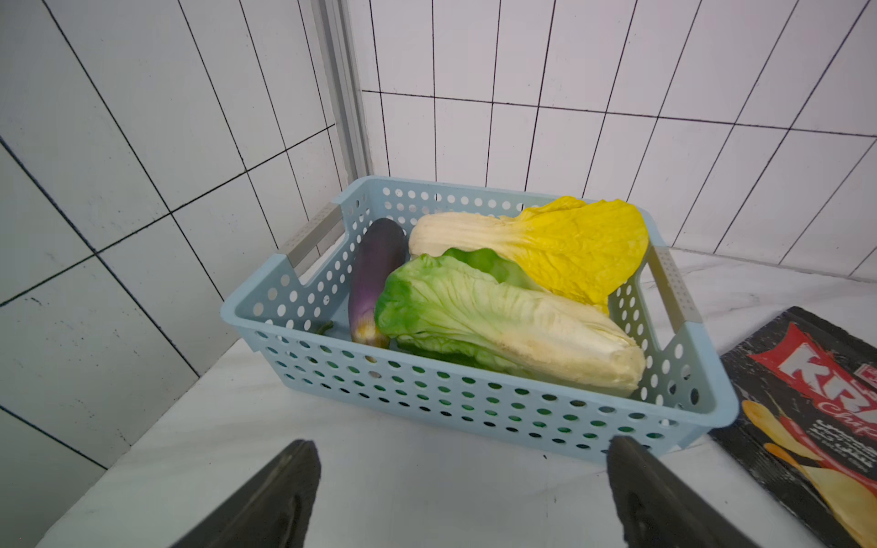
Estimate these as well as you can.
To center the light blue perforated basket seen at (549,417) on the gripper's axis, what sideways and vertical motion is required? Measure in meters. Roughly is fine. 0.06 meters to the right / 0.06 meters down
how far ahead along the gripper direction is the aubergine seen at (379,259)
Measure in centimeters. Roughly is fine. About 18 centimeters
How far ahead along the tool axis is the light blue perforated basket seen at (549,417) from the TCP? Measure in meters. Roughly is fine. About 0.06 meters
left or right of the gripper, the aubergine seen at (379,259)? Left
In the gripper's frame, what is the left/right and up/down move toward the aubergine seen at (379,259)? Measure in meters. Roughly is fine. 0.06 meters to the left / 0.02 meters down
